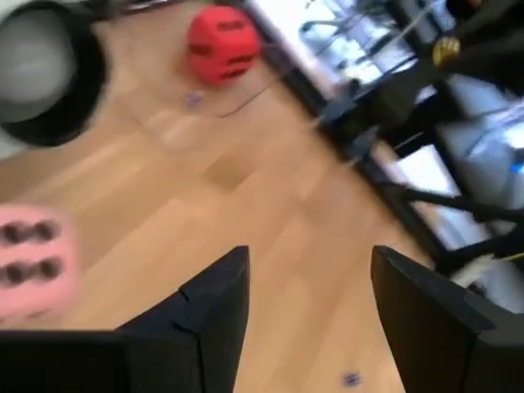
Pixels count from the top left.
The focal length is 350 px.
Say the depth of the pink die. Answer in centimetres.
27.4

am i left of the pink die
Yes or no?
no

